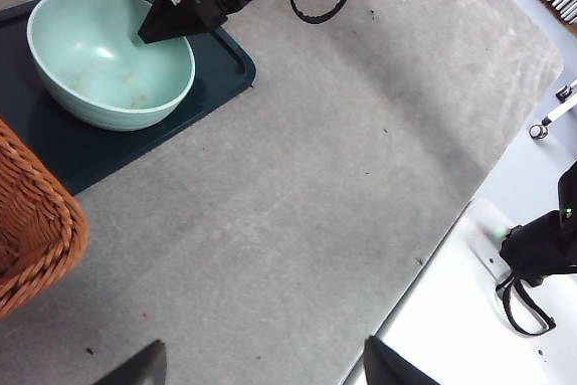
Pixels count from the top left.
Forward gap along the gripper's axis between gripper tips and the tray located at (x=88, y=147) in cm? About 26.4 cm
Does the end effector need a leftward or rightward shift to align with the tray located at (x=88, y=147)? Left
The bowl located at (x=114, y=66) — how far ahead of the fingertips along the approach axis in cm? About 32.4 cm
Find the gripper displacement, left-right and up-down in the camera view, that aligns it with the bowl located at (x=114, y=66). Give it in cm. 13.4 cm to the left; 7.4 cm up
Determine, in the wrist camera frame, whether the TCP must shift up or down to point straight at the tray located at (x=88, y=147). Up
